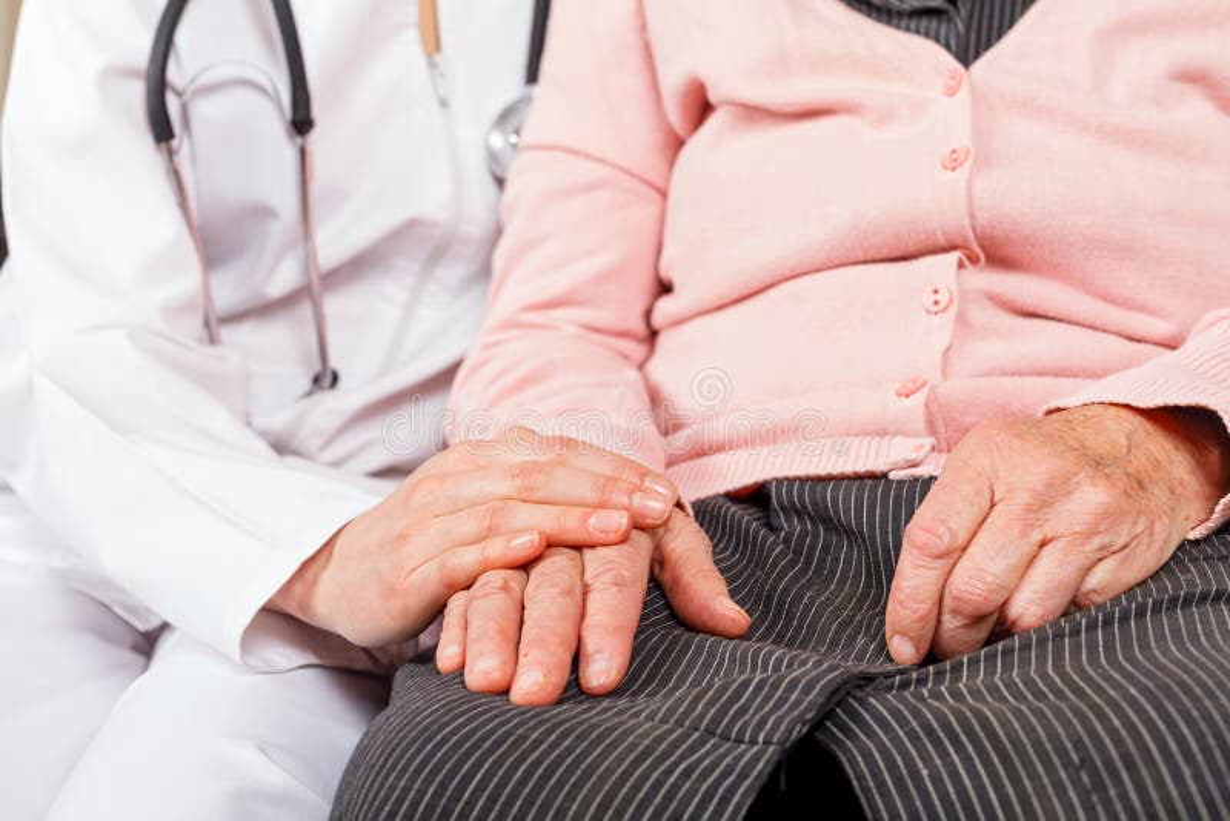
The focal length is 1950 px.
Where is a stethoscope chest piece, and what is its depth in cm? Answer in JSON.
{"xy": [508, 134], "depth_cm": 89.8}
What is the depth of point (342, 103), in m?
0.899
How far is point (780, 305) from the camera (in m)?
0.790
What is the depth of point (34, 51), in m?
0.833
